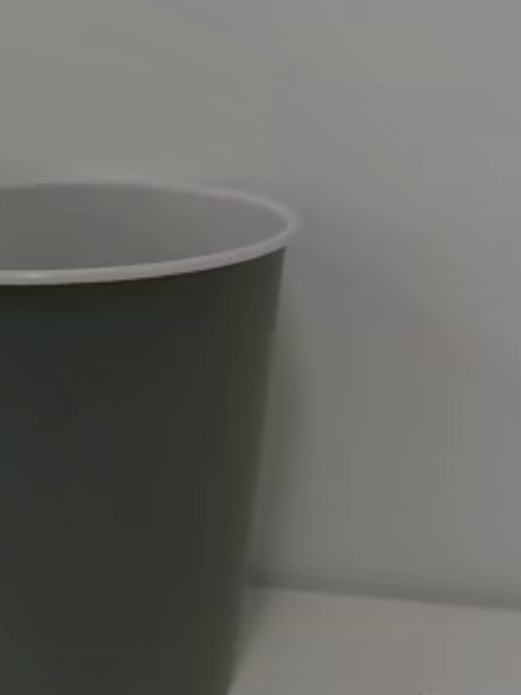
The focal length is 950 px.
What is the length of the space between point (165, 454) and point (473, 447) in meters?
0.222

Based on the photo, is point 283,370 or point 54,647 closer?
point 54,647

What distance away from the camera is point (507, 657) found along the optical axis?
497 mm

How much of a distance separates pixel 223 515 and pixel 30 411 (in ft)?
0.347

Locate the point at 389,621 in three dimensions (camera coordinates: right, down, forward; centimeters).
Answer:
(7.0, 15.0, 52.6)

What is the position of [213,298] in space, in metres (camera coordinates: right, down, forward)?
(-0.017, -0.018, 0.342)

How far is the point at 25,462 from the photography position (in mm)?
339

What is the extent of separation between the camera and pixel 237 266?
34.3 centimetres

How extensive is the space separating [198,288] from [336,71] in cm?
18.3

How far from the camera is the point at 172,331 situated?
336 millimetres

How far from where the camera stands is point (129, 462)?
351 millimetres

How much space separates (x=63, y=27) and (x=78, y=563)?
271 millimetres

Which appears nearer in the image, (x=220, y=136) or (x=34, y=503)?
(x=34, y=503)

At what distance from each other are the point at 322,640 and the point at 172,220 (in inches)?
9.23

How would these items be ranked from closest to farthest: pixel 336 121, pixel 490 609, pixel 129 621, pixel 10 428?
pixel 10 428 < pixel 129 621 < pixel 336 121 < pixel 490 609

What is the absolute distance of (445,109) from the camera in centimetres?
46.4

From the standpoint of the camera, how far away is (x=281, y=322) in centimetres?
51.1

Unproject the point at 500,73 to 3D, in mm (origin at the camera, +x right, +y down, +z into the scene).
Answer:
(114, -131, 456)

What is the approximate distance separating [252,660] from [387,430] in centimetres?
14.1

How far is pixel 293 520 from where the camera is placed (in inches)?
21.58

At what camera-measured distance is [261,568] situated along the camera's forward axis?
0.560 meters

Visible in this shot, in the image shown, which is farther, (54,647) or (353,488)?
(353,488)

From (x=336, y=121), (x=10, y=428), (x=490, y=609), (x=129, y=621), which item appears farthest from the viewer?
(x=490, y=609)
